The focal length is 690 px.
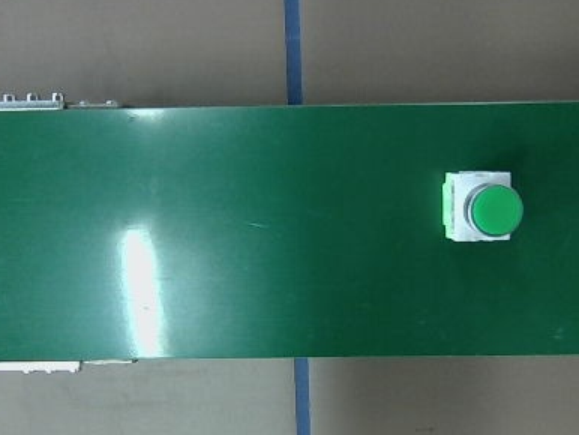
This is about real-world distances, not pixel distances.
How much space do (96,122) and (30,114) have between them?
0.038 m

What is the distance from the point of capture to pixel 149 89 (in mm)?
478

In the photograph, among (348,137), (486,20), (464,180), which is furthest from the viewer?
(486,20)

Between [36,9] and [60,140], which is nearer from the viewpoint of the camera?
[60,140]

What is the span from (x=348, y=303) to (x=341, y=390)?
100 mm

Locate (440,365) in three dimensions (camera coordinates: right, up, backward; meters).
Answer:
(0.107, -0.105, -0.487)

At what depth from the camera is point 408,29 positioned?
47.0 cm

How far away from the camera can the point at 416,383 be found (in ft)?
1.603

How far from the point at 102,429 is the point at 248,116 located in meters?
0.256

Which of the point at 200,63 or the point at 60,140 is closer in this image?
the point at 60,140

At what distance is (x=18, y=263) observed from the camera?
42.3 centimetres

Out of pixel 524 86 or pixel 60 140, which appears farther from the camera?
pixel 524 86

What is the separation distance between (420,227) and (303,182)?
75 mm

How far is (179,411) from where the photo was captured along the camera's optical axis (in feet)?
1.627

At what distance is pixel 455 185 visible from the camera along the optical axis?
0.389 m

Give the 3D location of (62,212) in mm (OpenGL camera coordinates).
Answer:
(-136, 3, -420)

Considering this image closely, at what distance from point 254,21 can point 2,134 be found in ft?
0.578

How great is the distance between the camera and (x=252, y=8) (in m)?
0.472

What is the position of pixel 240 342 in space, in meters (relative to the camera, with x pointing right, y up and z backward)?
(-0.030, -0.077, -0.426)

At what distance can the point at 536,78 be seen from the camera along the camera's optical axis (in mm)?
470

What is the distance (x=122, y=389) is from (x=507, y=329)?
0.271 meters

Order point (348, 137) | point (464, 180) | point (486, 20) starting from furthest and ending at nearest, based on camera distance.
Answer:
point (486, 20)
point (348, 137)
point (464, 180)

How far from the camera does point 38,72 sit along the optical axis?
48.0cm
